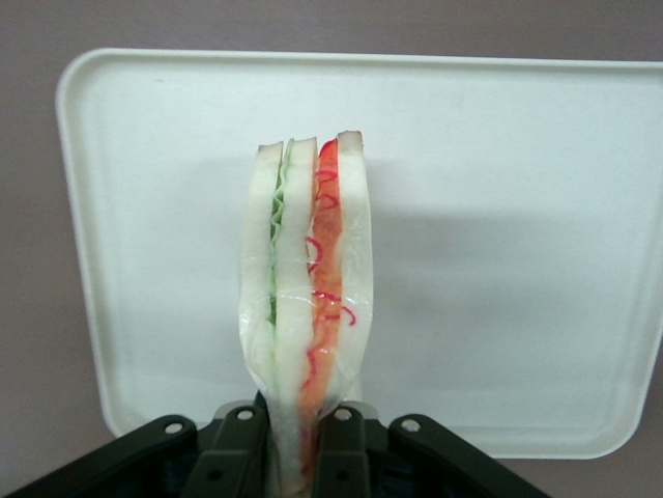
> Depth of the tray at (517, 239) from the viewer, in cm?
25.9 cm
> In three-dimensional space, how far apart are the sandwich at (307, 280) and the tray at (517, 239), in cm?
18.3 cm
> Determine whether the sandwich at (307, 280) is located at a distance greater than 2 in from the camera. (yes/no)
yes
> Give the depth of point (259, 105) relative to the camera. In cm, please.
23.8 cm
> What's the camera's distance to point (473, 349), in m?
0.280 m
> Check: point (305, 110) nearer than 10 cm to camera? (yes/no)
no
